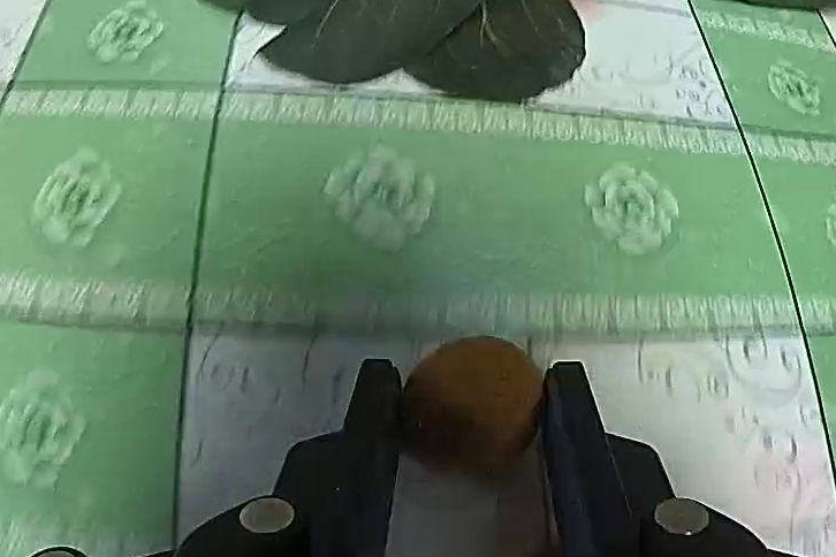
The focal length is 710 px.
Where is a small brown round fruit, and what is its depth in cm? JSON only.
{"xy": [473, 391], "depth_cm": 11.1}
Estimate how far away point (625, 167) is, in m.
0.17
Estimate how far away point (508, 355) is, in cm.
11.7
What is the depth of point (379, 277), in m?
0.14
